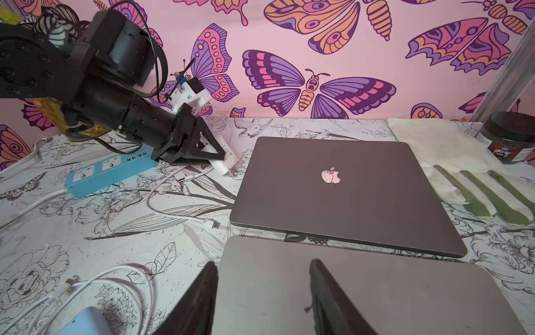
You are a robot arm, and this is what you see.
For alignment with the blue power strip seen at 97,176, the direction of travel is left.
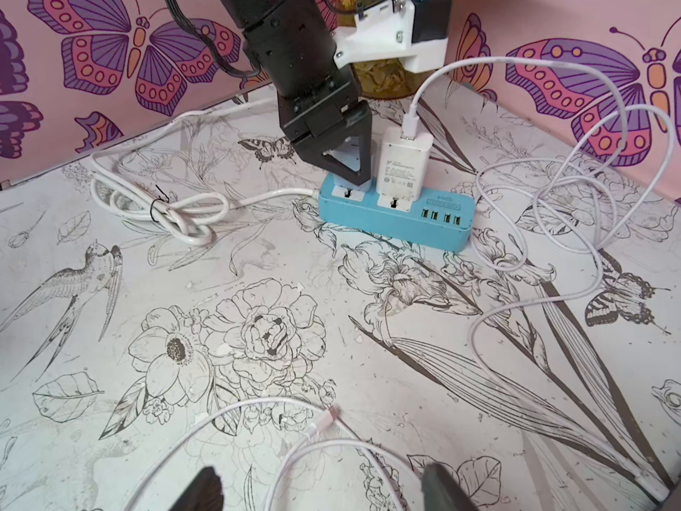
For alignment with the blue power strip seen at 432,221, the direction of travel is right.
